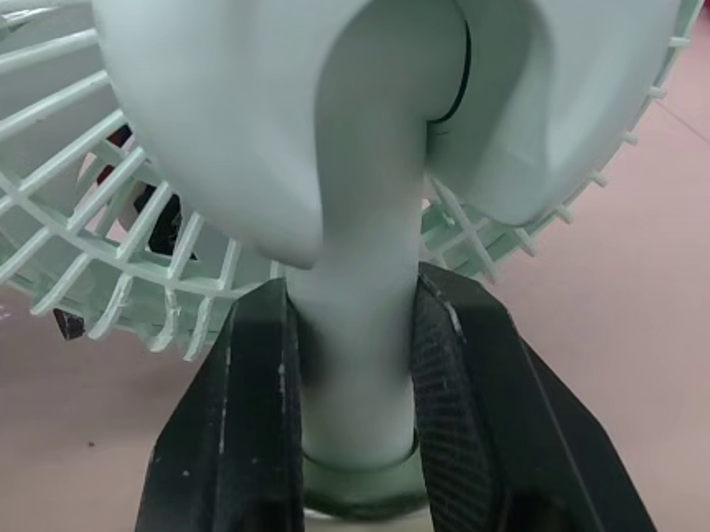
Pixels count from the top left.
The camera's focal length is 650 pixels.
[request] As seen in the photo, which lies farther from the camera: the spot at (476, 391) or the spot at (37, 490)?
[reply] The spot at (37, 490)
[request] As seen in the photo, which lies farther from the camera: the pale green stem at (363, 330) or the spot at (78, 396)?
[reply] The spot at (78, 396)
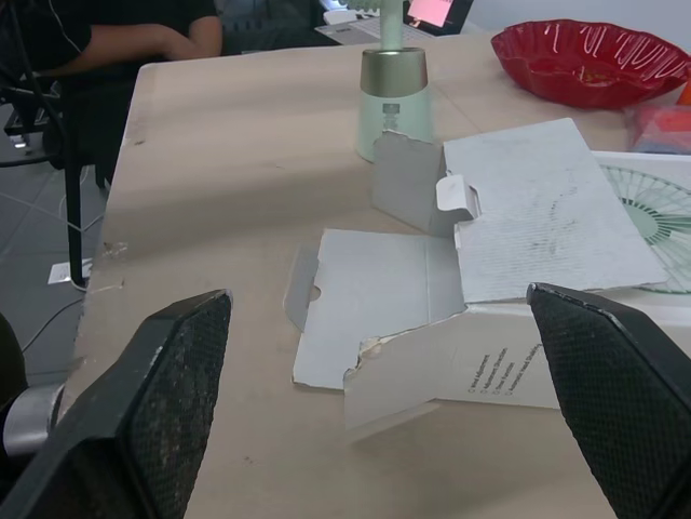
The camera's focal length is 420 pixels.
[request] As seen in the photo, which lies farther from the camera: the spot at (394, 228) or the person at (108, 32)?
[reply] The person at (108, 32)
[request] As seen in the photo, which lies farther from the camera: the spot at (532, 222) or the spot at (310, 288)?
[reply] The spot at (310, 288)
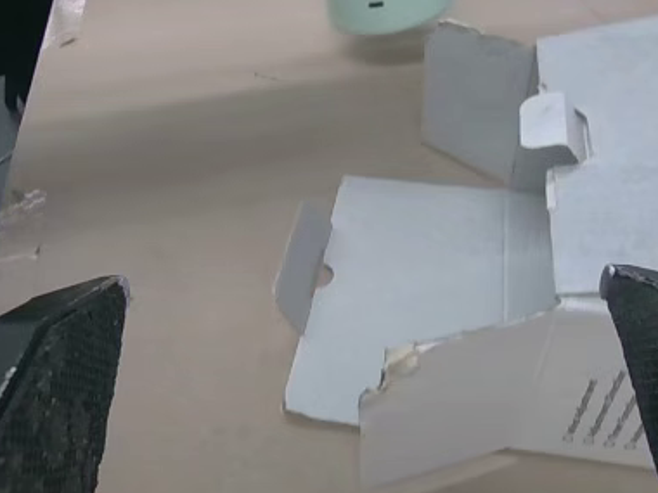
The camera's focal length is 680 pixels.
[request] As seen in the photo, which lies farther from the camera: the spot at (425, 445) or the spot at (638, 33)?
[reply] The spot at (638, 33)
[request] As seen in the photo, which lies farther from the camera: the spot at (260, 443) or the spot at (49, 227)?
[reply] The spot at (49, 227)
